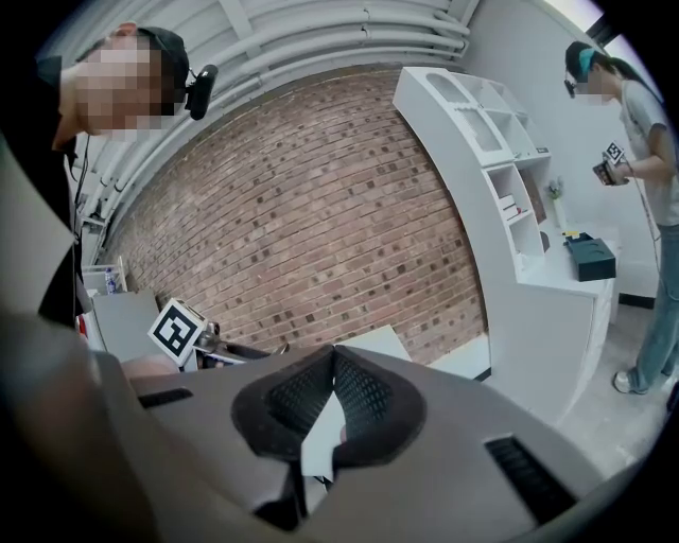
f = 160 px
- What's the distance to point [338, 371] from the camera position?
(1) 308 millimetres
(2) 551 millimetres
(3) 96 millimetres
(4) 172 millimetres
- 3
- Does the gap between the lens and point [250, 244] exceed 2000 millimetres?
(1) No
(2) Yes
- 1
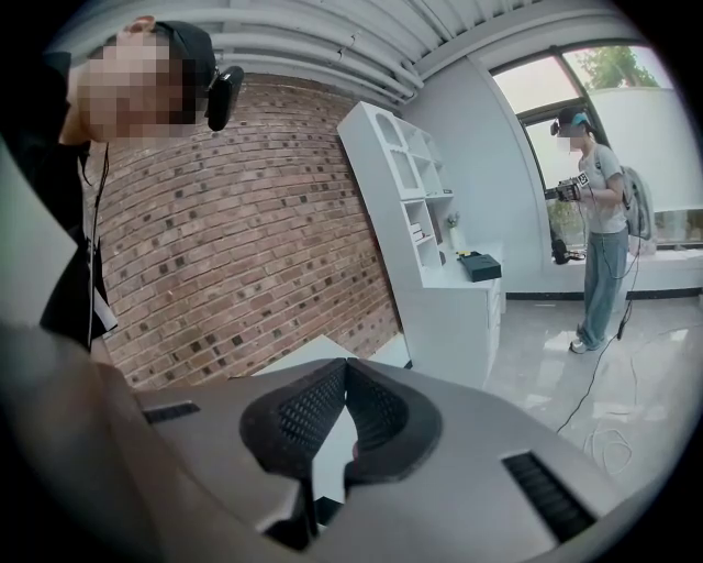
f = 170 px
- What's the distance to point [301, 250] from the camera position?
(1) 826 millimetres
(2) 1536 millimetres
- 1
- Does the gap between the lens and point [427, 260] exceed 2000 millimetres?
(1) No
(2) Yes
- 1
